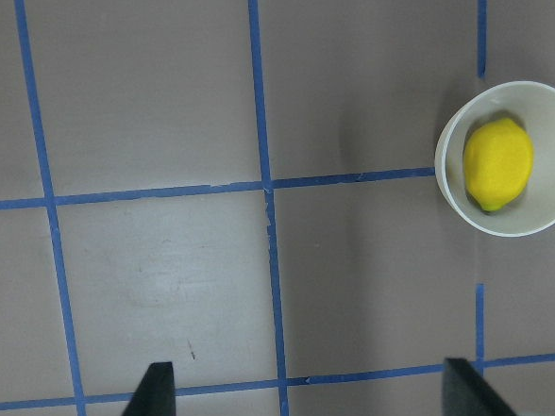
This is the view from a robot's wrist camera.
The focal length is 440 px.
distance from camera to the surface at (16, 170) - 0.472 m
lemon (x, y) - (497, 164)
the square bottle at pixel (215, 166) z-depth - Square bottle not visible
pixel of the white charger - White charger not visible
